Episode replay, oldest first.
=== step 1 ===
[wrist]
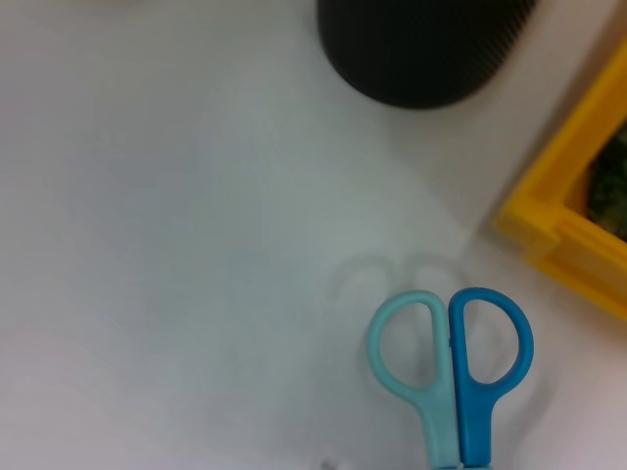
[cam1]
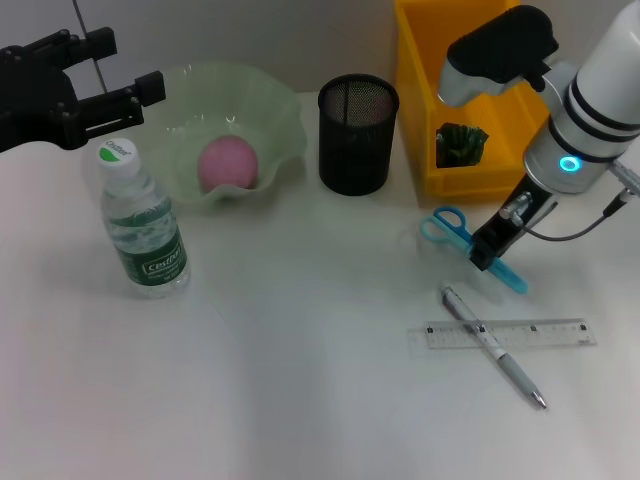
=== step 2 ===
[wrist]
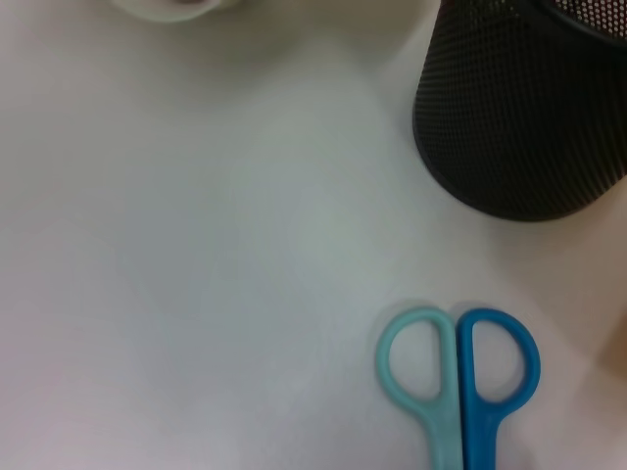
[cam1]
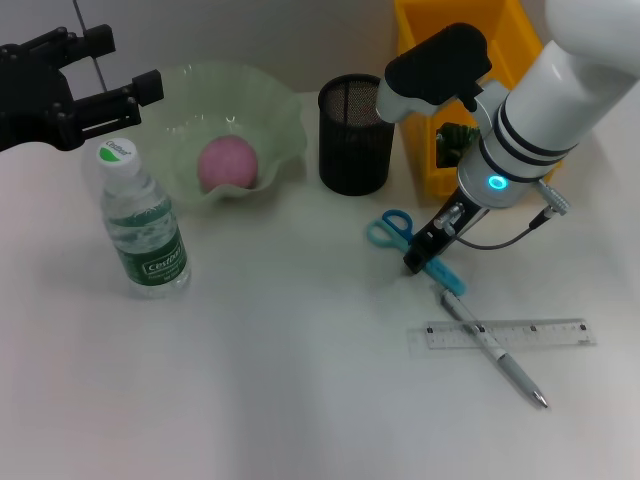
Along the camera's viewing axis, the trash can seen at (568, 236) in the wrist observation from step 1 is 16 centimetres out.
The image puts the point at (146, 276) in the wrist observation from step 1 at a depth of 22 centimetres.
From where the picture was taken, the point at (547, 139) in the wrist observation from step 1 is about 23 centimetres away.
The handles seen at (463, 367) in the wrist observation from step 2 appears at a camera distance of 19 centimetres.
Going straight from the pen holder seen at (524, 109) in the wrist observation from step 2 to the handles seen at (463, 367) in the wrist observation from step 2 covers 9 centimetres.
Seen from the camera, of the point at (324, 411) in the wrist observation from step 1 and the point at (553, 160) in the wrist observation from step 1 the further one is the point at (324, 411) in the wrist observation from step 1.
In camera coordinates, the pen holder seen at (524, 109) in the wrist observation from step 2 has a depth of 15 centimetres.
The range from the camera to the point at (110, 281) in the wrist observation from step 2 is 21 centimetres.
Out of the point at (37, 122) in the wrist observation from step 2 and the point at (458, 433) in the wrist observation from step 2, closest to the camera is the point at (458, 433) in the wrist observation from step 2.
